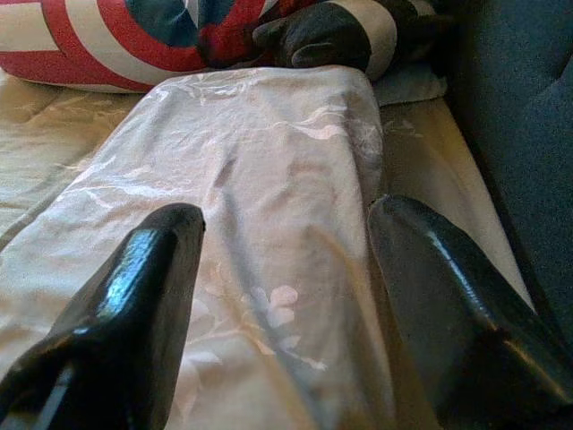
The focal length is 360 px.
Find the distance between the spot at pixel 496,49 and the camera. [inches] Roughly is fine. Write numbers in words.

Nineteen inches

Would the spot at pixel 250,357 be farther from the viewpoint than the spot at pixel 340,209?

No

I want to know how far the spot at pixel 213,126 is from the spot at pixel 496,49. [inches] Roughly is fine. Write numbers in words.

Fifteen inches

